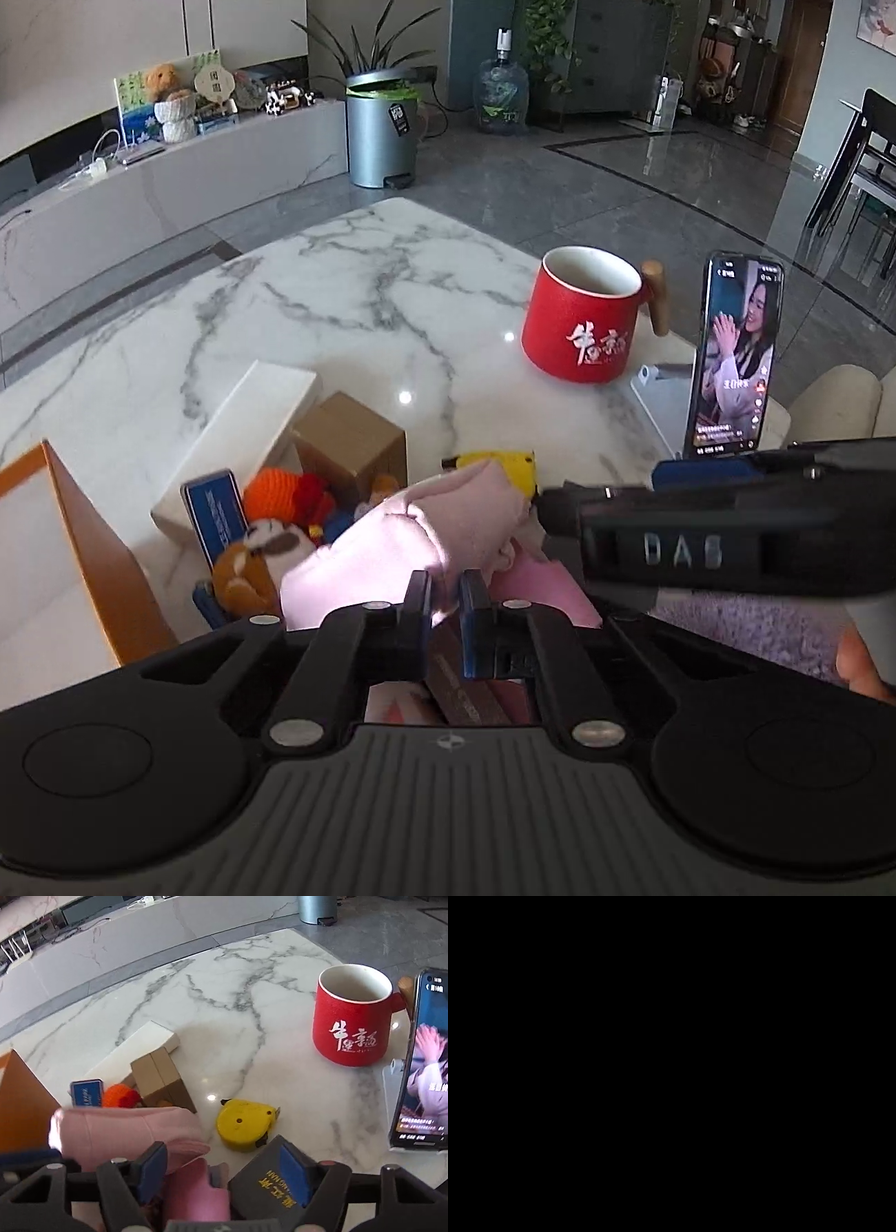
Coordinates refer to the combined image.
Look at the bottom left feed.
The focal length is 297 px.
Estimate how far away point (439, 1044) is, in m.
0.184
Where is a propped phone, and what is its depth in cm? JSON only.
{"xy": [442, 1065], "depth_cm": 18.9}
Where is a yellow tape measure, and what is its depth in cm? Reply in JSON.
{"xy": [245, 1128], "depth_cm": 28.0}
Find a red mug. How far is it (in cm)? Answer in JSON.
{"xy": [352, 1025], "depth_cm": 27.5}
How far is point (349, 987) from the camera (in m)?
0.312
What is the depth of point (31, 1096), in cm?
30.5
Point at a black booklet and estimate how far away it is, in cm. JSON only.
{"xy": [269, 1187], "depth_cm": 22.3}
